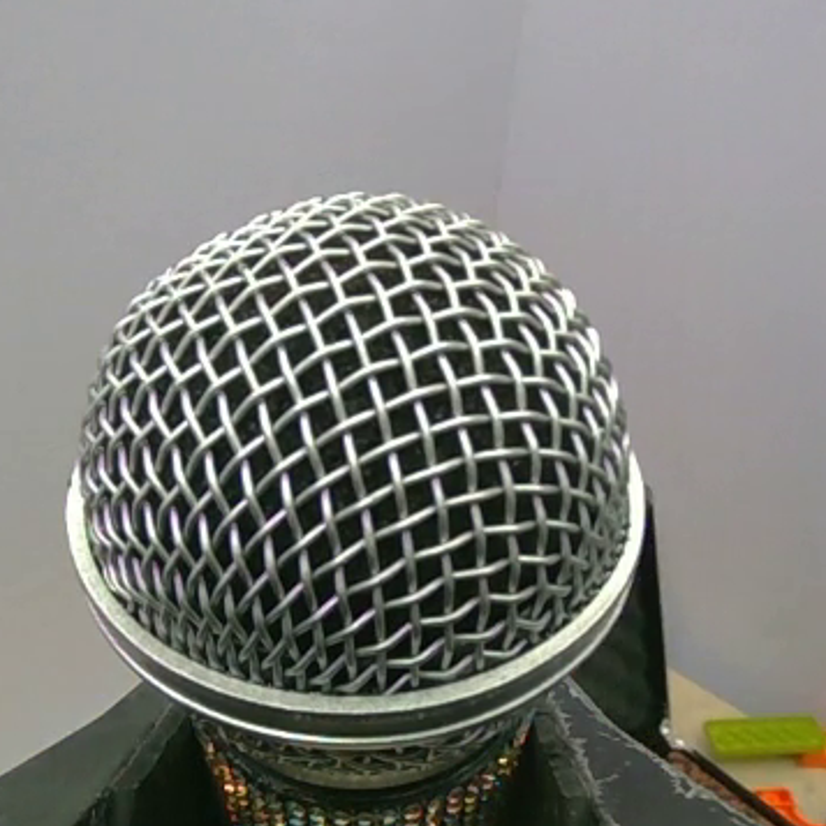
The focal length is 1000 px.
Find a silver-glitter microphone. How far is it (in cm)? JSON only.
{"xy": [357, 507], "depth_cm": 7.8}
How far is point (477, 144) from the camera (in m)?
0.81
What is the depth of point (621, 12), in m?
0.73
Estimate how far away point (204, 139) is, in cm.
60.5
